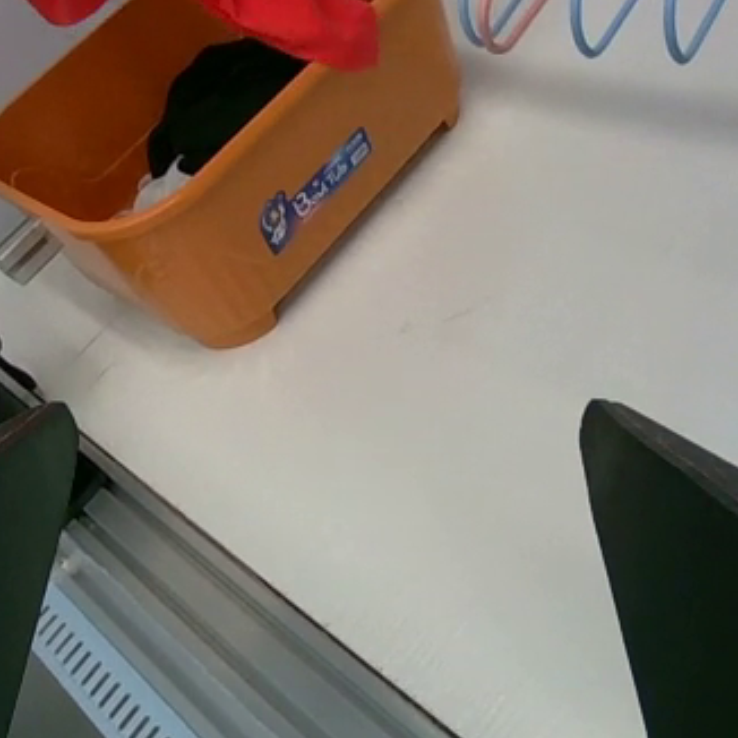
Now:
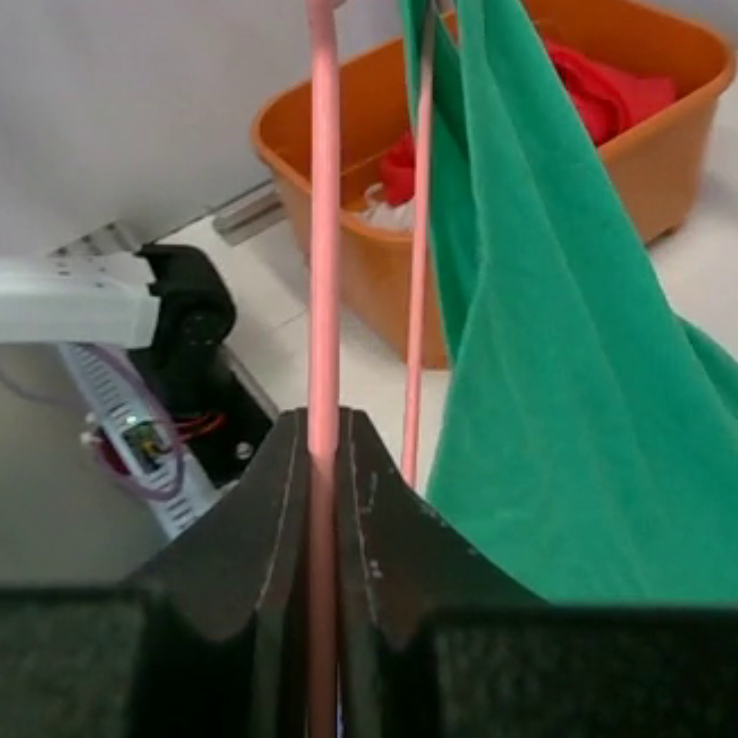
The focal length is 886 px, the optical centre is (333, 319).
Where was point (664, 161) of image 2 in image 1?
[402, 57]
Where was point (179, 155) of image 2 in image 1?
out of view
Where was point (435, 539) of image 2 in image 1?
on the gripper
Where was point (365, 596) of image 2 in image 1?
on the gripper
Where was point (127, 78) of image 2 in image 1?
out of view
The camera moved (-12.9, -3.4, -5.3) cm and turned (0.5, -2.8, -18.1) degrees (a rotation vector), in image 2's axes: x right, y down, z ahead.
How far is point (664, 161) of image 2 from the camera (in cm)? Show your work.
Same point in image 1: (402, 57)
Lens distortion: small
Corrected for the turn = (402, 57) rotated by (-0.5, 2.8, 18.1) degrees = (522, 105)
Shift in x = 522 - 664 = -142 px
Pixels from centre = 522 - 333 = 189 px
Depth = (focal length × move right - pixels from centre × move ahead) / shift = (886 × (-12.9) - 189 × (-5.3)) / (-142) = (-11429.4 - (-1001.7)) / (-142) = -10427.7 / (-142) = 73.4 cm
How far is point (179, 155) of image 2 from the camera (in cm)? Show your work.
Same point in image 1: out of view, so can't triangulate
Estimated depth ≈ 98.8 cm
